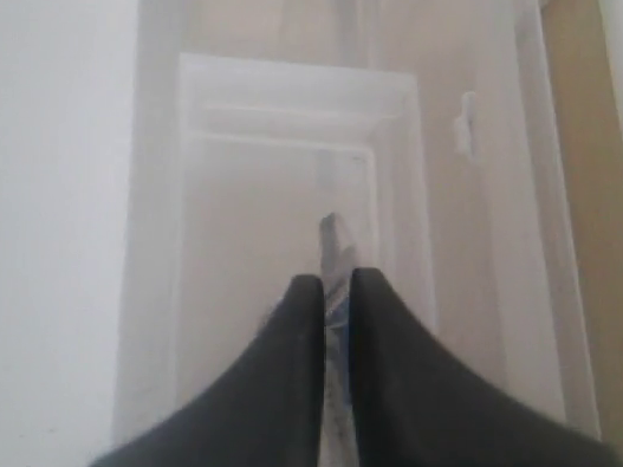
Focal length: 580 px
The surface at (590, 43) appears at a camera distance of 31.1 cm.
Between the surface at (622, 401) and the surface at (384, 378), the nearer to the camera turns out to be the surface at (384, 378).
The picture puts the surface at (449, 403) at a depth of 7.0 cm.
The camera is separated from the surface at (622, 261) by 28.4 cm.
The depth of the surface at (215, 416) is 7.1 cm.
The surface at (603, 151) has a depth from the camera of 30.0 cm.
